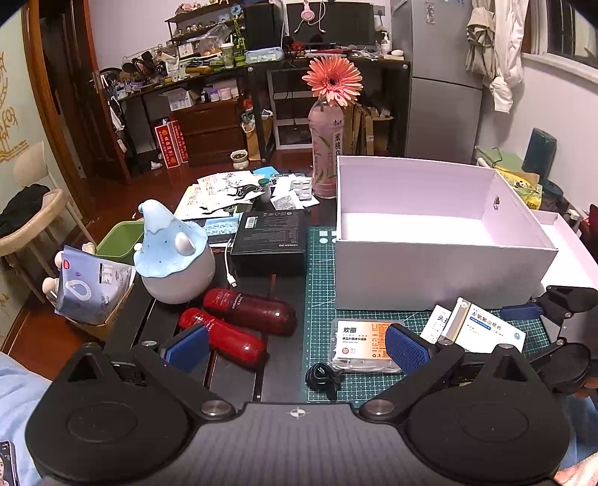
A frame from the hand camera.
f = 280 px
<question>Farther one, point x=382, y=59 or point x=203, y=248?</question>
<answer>point x=382, y=59</answer>
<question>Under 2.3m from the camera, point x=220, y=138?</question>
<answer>yes</answer>
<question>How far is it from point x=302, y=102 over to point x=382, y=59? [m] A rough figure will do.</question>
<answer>~0.7m</answer>
